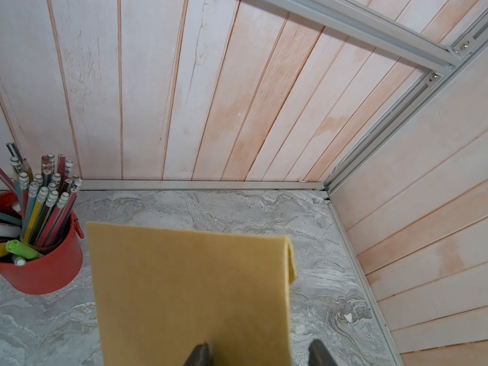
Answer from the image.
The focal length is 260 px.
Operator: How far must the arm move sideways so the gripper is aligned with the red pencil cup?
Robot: Left 0.264 m.
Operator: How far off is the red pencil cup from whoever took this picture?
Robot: Approximately 0.317 m.
